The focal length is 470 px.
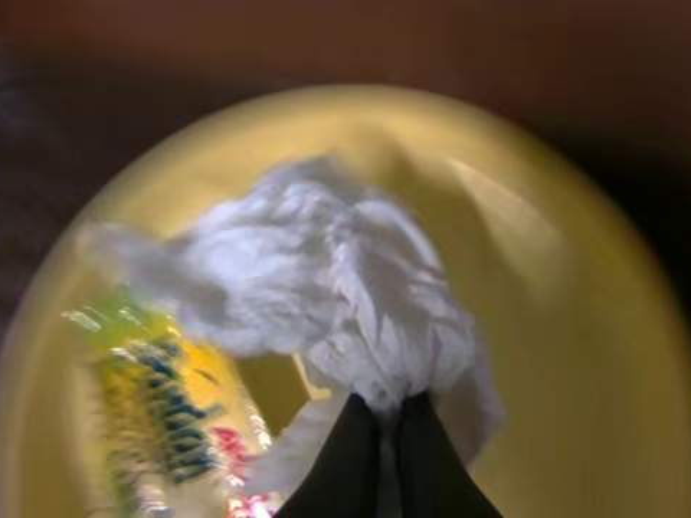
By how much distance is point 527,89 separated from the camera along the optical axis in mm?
171

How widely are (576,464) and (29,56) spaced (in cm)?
24.0

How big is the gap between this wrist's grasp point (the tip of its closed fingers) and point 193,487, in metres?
0.068

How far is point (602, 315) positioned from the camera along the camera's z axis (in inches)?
5.61

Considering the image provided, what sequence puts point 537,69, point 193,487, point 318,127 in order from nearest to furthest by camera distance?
point 193,487, point 318,127, point 537,69

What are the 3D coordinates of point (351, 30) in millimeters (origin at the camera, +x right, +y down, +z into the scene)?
(3, -91, 184)

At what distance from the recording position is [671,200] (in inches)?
6.05

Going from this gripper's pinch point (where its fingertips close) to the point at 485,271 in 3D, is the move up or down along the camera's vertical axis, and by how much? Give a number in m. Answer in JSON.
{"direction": "up", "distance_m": 0.030}

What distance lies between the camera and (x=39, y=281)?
16.1 cm

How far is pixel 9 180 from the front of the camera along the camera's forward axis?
0.563 ft

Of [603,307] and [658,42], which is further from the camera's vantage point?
[658,42]

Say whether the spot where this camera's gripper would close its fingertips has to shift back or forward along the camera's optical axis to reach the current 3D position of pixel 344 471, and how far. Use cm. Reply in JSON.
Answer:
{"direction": "back", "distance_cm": 3.1}

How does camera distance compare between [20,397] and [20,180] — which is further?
[20,180]

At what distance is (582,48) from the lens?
0.176 metres

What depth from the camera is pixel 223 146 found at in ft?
0.501

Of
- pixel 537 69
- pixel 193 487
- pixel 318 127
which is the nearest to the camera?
pixel 193 487

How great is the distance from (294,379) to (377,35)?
135mm

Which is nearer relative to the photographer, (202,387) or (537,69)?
(202,387)

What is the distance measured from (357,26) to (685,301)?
156 mm

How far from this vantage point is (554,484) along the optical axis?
0.133 metres

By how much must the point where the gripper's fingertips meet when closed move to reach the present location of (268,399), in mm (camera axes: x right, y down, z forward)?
(-29, 6, 42)

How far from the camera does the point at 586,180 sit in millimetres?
158

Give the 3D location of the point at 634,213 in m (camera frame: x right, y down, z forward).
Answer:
(0.100, -0.016, 0.153)

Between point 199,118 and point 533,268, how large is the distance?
12.9cm

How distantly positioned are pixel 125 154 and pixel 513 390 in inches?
6.08

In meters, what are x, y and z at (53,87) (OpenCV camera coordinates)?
(-0.109, -0.064, 0.181)

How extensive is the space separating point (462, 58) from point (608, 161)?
2.65 inches
